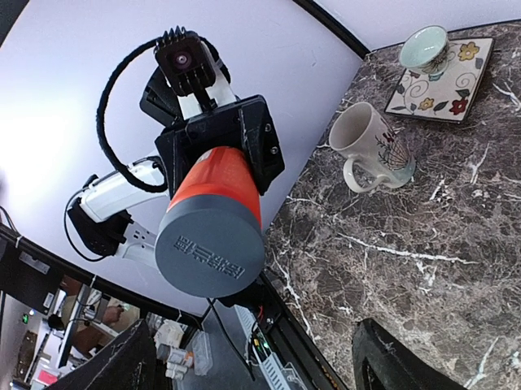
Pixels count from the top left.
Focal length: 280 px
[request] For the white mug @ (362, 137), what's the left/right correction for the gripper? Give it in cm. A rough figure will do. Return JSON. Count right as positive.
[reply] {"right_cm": 15}
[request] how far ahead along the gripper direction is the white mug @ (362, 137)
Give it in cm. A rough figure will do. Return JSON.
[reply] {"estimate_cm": 30}
